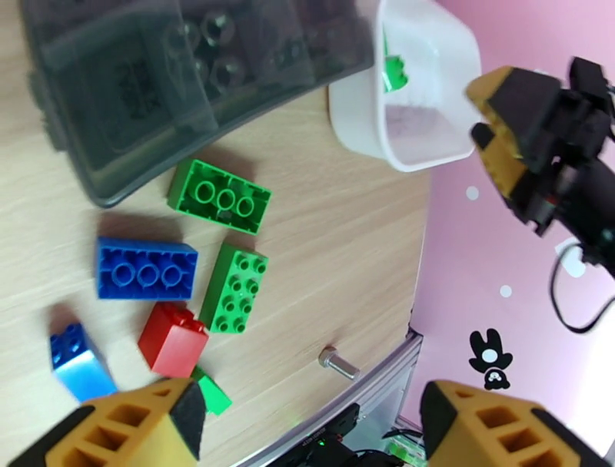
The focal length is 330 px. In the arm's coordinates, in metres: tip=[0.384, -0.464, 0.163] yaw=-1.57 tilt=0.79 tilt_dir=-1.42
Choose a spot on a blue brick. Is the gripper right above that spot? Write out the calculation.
Blue brick: at (147, 267)
Where the gripper would land: (158, 267)
Gap right in the image ≈ -0.005 m
Gap up in the image ≈ -0.001 m
Image right, in the arm's axes = (cos(yaw), sin(yaw)) = (cos(-1.57), sin(-1.57)) = (0.001, -1.000)
Image up, in the arm's axes = (-sin(yaw), cos(yaw)) = (1.000, 0.001)
Move = gap right × image right + gap up × image up = -0.005 × (0.001, -1.000) + (-0.001) × (1.000, 0.001) = (-0.001, 0.005) m
Goal = tip + move = (0.384, -0.464) + (-0.001, 0.005) = (0.383, -0.459) m
Length of the move = √((-0.001)² + 0.005²) = 0.005 m
Lined up (within 0.02 m)? 0.005 < 0.02, so yes
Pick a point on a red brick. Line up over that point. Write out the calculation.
Red brick: at (174, 337)
Where the gripper would land: (158, 267)
Gap right in the image ≈ -0.003 m
Gap up in the image ≈ -0.046 m
Image right, in the arm's axes = (cos(yaw), sin(yaw)) = (cos(-1.57), sin(-1.57)) = (0.001, -1.000)
Image up, in the arm's axes = (-sin(yaw), cos(yaw)) = (1.000, 0.001)
Move = gap right × image right + gap up × image up = -0.003 × (0.001, -1.000) + (-0.046) × (1.000, 0.001) = (-0.046, 0.003) m
Goal = tip + move = (0.384, -0.464) + (-0.046, 0.003) = (0.338, -0.461) m
Length of the move = √((-0.046)² + 0.003²) = 0.046 m
Lined up to begin with (within 0.02 m)? 0.046 ≥ 0.02, so no
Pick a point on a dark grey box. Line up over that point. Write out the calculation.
Dark grey box: at (115, 92)
Where the gripper would land: (158, 267)
Gap right in the image ≈ -0.022 m
Gap up in the image ≈ 0.095 m
Image right, in the arm's axes = (cos(yaw), sin(yaw)) = (cos(-1.57), sin(-1.57)) = (0.001, -1.000)
Image up, in the arm's axes = (-sin(yaw), cos(yaw)) = (1.000, 0.001)
Move = gap right × image right + gap up × image up = -0.022 × (0.001, -1.000) + 0.095 × (1.000, 0.001) = (0.095, 0.022) m
Goal = tip + move = (0.384, -0.464) + (0.095, 0.022) = (0.479, -0.442) m
Length of the move = √(0.095² + 0.022²) = 0.098 m
Lined up to begin with (within 0.02 m)? 0.098 ≥ 0.02, so no
